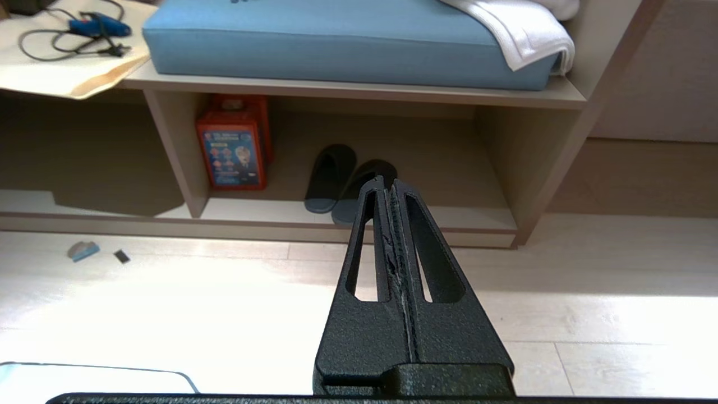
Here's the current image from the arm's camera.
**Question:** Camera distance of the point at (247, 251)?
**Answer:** Looks like 911 mm.

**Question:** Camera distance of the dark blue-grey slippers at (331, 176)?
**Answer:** Looks like 986 mm.

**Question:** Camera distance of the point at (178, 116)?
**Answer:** Looks like 750 mm.

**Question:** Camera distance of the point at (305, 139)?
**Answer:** Looks like 1120 mm.

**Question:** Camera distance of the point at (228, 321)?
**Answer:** Looks like 779 mm.

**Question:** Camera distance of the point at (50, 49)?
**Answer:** Looks like 689 mm.

